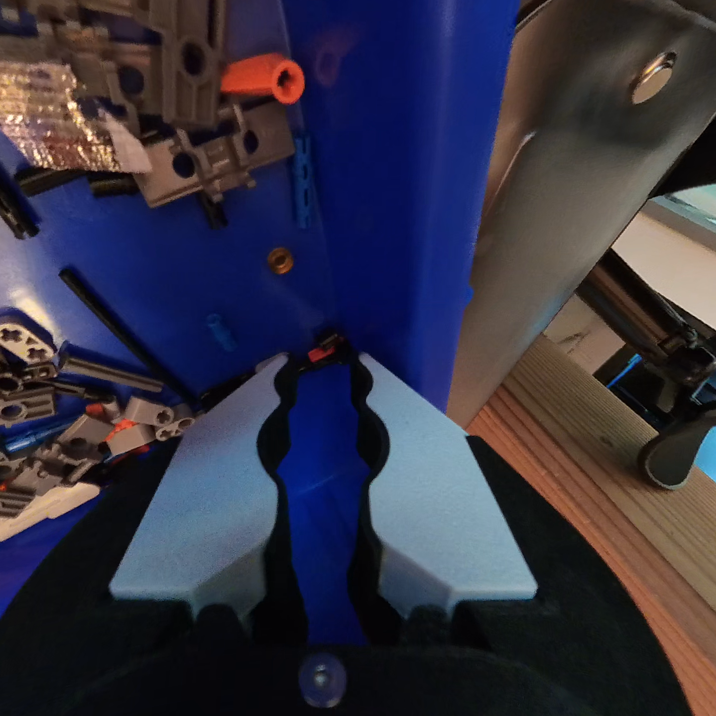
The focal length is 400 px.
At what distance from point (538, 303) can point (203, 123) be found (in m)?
0.159

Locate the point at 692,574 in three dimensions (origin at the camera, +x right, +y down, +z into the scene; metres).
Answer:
(0.227, 0.151, 0.282)

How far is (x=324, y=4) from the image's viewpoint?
7.9 cm

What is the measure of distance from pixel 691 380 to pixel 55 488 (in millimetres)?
337

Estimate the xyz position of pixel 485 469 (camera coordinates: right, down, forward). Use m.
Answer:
(0.026, 0.024, 0.085)

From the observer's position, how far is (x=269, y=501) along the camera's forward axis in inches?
2.92

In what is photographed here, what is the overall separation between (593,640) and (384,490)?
3.8 centimetres

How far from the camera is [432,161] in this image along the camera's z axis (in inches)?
2.95

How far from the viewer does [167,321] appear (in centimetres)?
12.2

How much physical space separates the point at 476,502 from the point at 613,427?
1.281 ft

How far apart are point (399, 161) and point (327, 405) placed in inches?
3.99

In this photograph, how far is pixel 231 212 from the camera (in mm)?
111

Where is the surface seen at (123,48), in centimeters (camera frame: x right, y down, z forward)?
(-4.3, -5.6, 7.7)

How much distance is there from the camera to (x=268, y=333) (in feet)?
0.478

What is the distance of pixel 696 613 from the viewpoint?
265mm

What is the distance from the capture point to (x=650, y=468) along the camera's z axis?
325mm

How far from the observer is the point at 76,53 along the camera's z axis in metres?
0.075

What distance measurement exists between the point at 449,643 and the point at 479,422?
13.57 inches
